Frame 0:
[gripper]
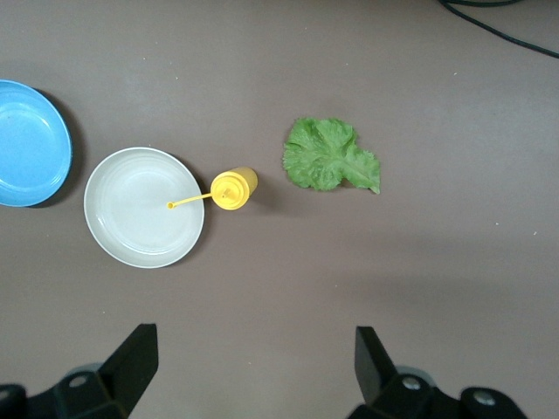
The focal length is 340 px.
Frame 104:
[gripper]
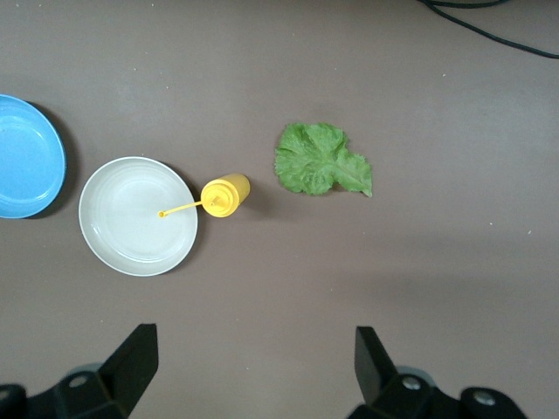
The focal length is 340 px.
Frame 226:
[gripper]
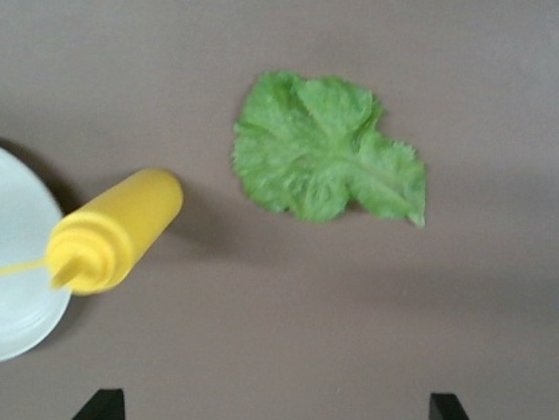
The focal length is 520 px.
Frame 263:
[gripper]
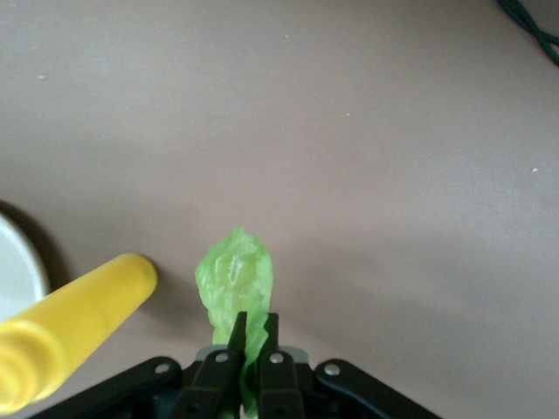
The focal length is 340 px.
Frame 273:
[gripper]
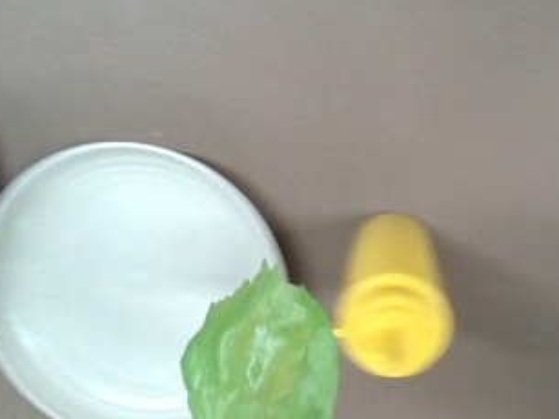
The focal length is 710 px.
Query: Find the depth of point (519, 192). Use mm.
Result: 417 millimetres, roughly.
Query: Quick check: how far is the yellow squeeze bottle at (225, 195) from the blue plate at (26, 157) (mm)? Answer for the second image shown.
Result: Around 388 millimetres.
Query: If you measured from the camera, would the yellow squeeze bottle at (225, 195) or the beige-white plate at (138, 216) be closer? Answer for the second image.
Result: That's the yellow squeeze bottle.
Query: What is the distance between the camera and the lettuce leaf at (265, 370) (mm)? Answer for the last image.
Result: Looks like 171 millimetres.
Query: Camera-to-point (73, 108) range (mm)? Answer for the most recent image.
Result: Close to 457 millimetres.
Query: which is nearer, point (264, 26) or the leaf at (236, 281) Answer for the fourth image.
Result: The leaf at (236, 281) is closer.
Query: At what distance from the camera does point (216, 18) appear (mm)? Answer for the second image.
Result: 515 millimetres from the camera.
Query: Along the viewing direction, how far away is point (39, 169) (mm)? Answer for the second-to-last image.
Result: Somewhere near 297 millimetres.
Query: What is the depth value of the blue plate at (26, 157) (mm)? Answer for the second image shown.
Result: It's about 551 millimetres away.
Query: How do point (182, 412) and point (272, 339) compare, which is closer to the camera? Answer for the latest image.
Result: Point (272, 339) is closest.
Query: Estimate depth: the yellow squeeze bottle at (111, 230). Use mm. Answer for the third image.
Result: About 294 millimetres from the camera.
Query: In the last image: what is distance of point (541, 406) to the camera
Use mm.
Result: That's 441 millimetres.
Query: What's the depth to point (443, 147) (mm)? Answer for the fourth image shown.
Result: I'd say 283 millimetres.
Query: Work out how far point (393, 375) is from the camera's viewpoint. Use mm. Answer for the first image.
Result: 112 millimetres from the camera.
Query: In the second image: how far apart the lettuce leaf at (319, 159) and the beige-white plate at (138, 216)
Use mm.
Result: I'd say 314 millimetres.
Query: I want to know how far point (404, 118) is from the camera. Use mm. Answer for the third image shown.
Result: Point (404, 118) sits about 402 millimetres away.
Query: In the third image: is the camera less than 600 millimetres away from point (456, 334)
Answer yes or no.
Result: Yes.
